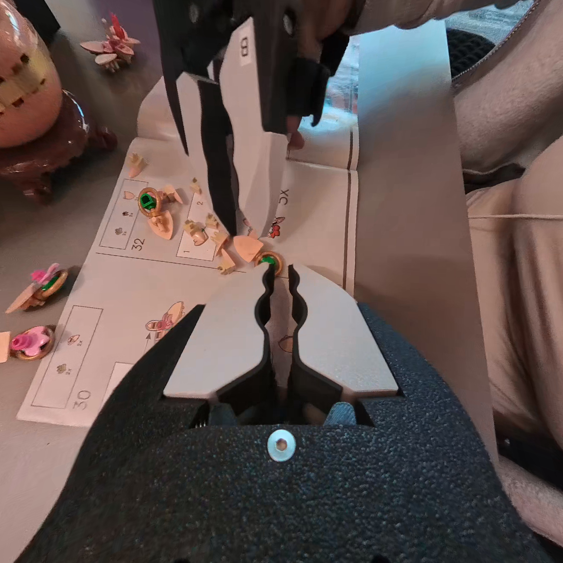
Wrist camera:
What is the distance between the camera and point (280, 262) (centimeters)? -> That's 16.1 centimeters.
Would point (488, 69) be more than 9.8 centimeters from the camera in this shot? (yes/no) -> yes
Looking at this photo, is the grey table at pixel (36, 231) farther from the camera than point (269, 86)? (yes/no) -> yes
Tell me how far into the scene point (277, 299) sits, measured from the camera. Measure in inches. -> Roughly 6.1 inches.
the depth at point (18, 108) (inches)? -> I'd say 4.8 inches.
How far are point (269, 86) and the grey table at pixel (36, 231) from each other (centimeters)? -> The distance is about 17.5 centimeters.
